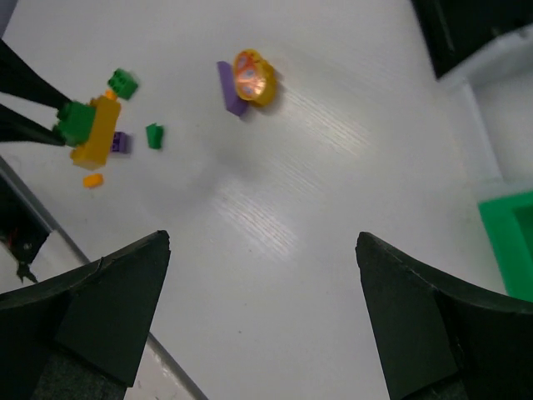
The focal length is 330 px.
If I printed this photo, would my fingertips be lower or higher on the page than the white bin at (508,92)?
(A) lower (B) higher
A
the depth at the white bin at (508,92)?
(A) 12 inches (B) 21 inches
A
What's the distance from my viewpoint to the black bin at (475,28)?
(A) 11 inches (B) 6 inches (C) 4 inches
A
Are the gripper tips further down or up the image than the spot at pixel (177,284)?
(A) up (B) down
A
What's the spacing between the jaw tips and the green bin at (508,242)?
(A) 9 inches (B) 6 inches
A
